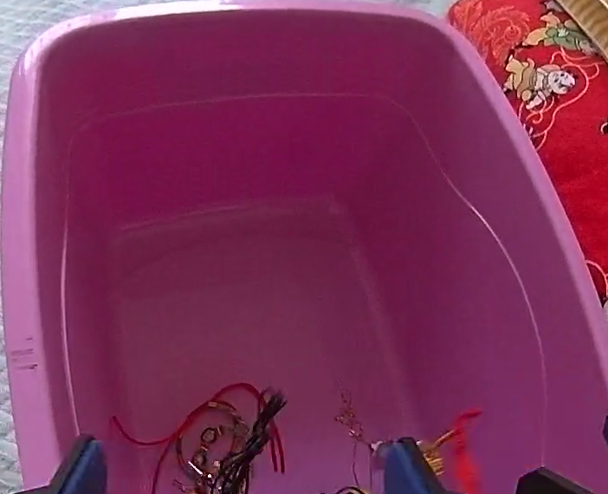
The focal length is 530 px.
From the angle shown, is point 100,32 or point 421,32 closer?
point 100,32

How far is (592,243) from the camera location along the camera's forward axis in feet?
0.942

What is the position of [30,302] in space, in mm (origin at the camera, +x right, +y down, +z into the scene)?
(-96, 18, 170)

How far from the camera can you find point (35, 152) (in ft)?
0.651

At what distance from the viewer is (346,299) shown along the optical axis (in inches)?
15.91

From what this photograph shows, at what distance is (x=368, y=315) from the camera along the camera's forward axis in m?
0.403

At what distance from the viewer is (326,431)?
14.05 inches

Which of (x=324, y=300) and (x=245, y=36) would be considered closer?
(x=245, y=36)

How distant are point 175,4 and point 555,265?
0.232 metres

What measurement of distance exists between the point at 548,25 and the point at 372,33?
0.166m

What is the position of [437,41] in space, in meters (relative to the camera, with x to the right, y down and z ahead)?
(0.081, -0.123, 0.293)

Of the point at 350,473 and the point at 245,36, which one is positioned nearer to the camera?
the point at 245,36

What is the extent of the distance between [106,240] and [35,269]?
191 millimetres

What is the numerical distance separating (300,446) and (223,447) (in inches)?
2.09

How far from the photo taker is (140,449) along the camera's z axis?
31.8 cm

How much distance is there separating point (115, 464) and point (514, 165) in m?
0.275

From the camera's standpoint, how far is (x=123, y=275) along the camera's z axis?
367 mm

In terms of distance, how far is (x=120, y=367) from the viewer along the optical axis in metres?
0.335

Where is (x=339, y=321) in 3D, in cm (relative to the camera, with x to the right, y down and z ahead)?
(2.7, 5.6, 39.5)

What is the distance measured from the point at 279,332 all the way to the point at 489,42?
0.923 feet

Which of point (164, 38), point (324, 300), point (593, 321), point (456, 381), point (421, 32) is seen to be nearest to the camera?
point (593, 321)

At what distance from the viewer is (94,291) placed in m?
0.303

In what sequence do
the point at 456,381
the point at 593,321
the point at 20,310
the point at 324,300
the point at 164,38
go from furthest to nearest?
the point at 324,300 → the point at 456,381 → the point at 164,38 → the point at 593,321 → the point at 20,310
